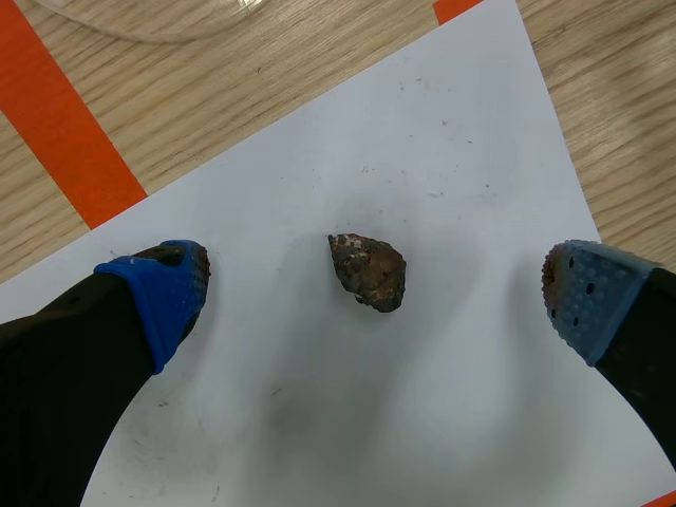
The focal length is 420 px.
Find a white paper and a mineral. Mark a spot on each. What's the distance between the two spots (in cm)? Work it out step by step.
White paper: at (444, 148), depth ≈ 12.5 cm
Mineral: at (367, 270), depth ≈ 10.8 cm
Gap across the image ≈ 4.4 cm
Depth gap = 12.5 - 10.8 = 1.7 cm
Total distance = √(gap across the image² + depth gap²) = √(4.4² + 1.7²) = 4.7 cm
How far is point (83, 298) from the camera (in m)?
0.074
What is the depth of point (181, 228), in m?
0.124
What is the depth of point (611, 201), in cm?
13.4
